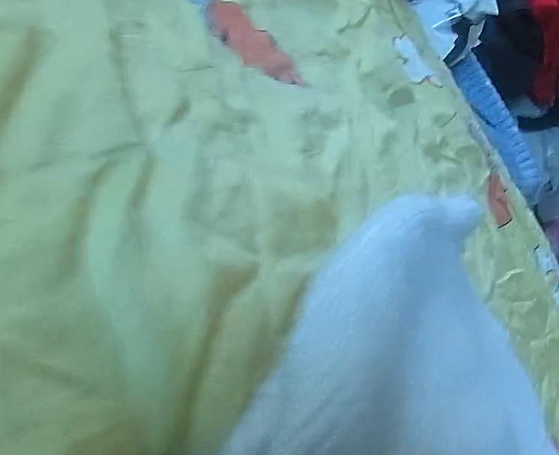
Determine whether pixel [222, 174] or pixel [4, 227] is closer to the camera.
pixel [4, 227]

Please verify whether the lens is less than 0.4 metres from pixel [204, 354]. (yes/no)
yes

Roughly how far is pixel [120, 83] from pixel [4, 227] in the actual scene (metres)?
0.080

How far away from the viewer does pixel [47, 280] sit (metres)?
0.139

Along the viewing direction, how far away is pixel [140, 168] (metres)?
0.182

What's the distance to pixel [120, 83] from the camera position (metres)?
0.196

Depth estimate for pixel [150, 97], please. [metres]
0.205

Any idea how far pixel [140, 168] is from pixel [47, 280] (metres)?
0.056

